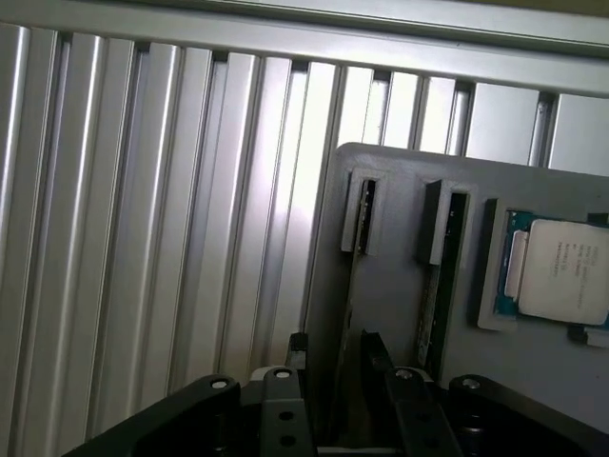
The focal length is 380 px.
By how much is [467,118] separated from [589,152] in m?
0.059

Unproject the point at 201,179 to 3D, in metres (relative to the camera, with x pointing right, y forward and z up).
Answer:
(-0.051, 0.187, 0.027)

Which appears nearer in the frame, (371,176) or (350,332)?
(371,176)

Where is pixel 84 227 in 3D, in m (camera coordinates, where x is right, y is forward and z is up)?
(-0.112, 0.189, 0.003)

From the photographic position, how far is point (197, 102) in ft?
0.608

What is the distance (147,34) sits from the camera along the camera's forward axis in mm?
185

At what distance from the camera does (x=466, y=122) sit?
0.180m

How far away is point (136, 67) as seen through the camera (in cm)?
18.8

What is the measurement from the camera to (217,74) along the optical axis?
188 millimetres

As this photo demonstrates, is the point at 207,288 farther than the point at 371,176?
Yes

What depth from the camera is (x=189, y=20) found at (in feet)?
0.605

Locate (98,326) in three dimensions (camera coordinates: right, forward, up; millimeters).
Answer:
(-105, 189, -48)

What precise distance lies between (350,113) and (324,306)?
0.093 m

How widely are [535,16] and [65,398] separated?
0.978 ft

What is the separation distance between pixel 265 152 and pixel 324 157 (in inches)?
1.13

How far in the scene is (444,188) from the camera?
0.493 feet

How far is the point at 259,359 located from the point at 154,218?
88mm

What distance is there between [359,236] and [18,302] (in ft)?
0.583

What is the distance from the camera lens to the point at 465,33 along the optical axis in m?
0.177

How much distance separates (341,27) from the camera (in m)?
0.184

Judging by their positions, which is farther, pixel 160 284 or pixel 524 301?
pixel 160 284
